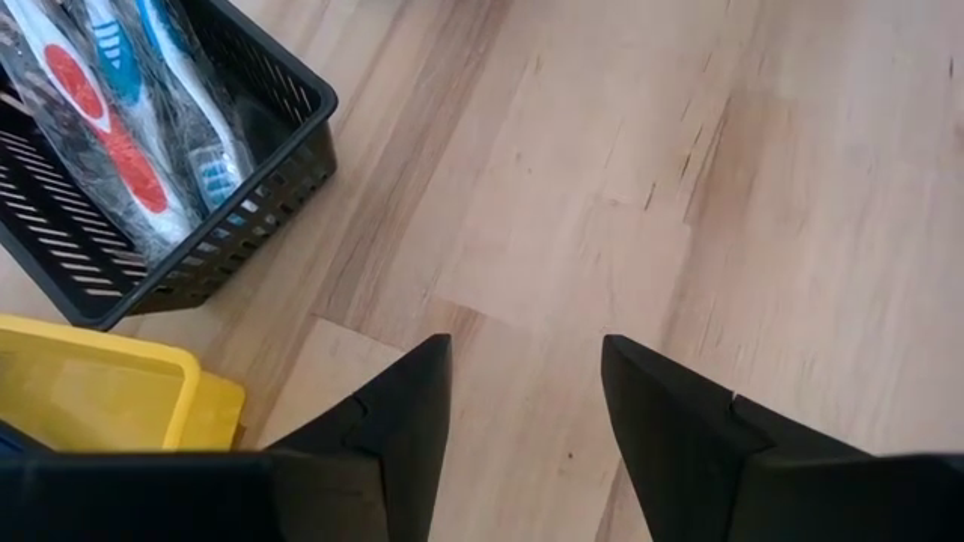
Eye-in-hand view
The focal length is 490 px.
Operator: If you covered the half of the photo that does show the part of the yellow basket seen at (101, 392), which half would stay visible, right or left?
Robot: right
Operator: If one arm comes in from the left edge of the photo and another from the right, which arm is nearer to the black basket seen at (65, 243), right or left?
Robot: left
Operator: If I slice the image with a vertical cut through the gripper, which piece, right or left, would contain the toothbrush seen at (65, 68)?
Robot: left
